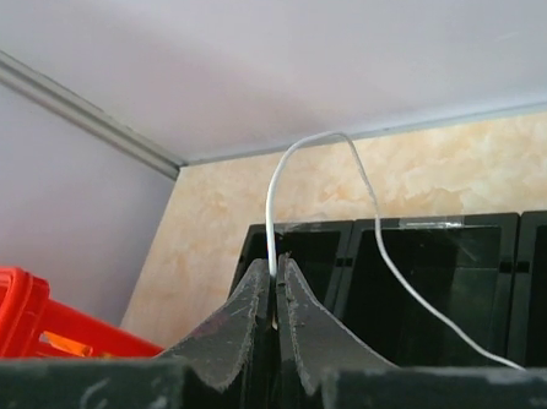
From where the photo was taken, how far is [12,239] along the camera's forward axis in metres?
0.650

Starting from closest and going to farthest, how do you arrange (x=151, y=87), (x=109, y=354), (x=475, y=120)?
(x=109, y=354) < (x=475, y=120) < (x=151, y=87)

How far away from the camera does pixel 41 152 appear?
676 millimetres

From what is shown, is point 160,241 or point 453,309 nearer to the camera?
point 453,309

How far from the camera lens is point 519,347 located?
9.65 inches

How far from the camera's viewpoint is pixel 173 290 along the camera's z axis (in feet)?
2.073

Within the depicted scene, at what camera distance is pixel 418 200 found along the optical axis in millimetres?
429

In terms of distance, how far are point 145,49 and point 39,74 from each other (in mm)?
218

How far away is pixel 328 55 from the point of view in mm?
438

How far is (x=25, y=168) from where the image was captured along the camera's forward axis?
0.662 m

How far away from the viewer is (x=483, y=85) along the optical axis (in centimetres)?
40.8

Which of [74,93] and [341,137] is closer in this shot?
[341,137]

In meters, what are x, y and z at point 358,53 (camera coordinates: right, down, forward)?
(0.076, -0.134, 0.422)

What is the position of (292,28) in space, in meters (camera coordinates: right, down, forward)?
(0.017, -0.154, 0.420)

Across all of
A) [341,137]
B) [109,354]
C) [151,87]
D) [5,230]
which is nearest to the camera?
[109,354]

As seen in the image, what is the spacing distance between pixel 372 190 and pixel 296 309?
37.2cm

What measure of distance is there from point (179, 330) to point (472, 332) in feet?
1.184

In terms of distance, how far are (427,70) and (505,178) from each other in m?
0.115

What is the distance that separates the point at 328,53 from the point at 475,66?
12.7 centimetres

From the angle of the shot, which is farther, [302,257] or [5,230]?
[5,230]

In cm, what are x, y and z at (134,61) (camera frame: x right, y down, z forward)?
(-15.9, -16.4, 55.3)

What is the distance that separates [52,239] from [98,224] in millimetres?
70

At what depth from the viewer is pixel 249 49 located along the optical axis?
0.467 m
